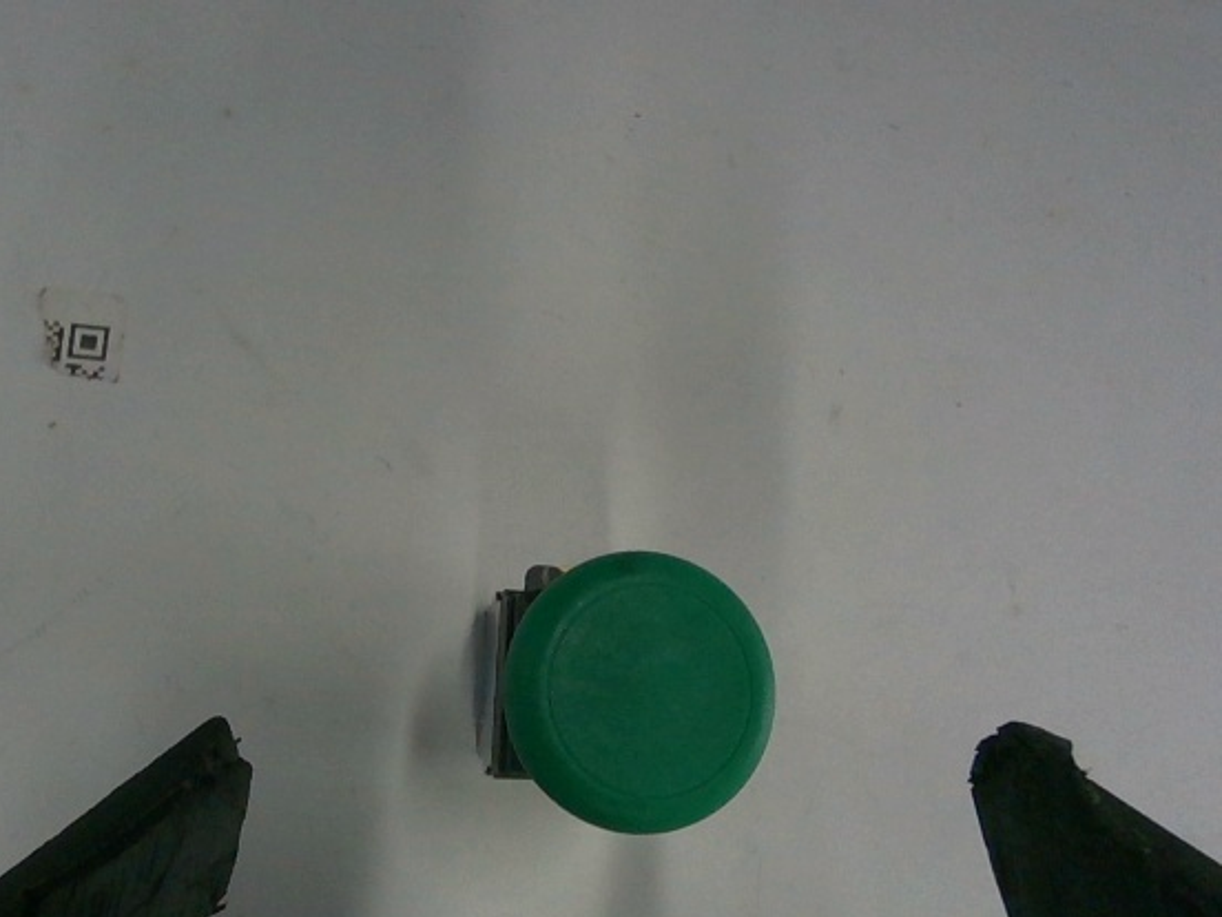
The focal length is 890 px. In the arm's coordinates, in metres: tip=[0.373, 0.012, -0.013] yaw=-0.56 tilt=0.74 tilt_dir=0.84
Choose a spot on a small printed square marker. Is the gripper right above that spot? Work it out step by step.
Small printed square marker: at (85, 342)
Spot straight below the gripper: (580, 746)
Offset right in the image ≈ -0.092 m
Offset up in the image ≈ 0.081 m
Image right, in the arm's axes = (cos(yaw), sin(yaw)) = (cos(-0.56), sin(-0.56)) = (0.847, -0.531)
Image up, in the arm's axes = (-sin(yaw), cos(yaw)) = (0.531, 0.847)
Move = offset right · image right + offset up · image up = -0.092 · (0.847, -0.531) + 0.081 · (0.531, 0.847) = (-0.035, 0.117) m
New position = tip + move = (0.373, 0.012) + (-0.035, 0.117) = (0.338, 0.129) m
Distance to move = √((-0.035)² + 0.117²) = 0.122 m
Lined up (within 0.02 m)? 0.122 ≥ 0.02, so no
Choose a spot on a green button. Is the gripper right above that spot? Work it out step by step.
Green button: at (640, 694)
Spot straight below the gripper: (580, 746)
Offset right in the image ≈ 0.008 m
Offset up in the image ≈ 0.008 m
Image right, in the arm's axes = (cos(yaw), sin(yaw)) = (cos(-0.56), sin(-0.56)) = (0.847, -0.531)
Image up, in the arm's axes = (-sin(yaw), cos(yaw)) = (0.531, 0.847)
Move = offset right · image right + offset up · image up = 0.008 · (0.847, -0.531) + 0.008 · (0.531, 0.847) = (0.011, 0.003) m
New position = tip + move = (0.373, 0.012) + (0.011, 0.003) = (0.384, 0.015) m
Distance to move = √(0.011² + 0.003²) = 0.011 m
Lined up (within 0.02 m)? 0.011 < 0.02, so yes
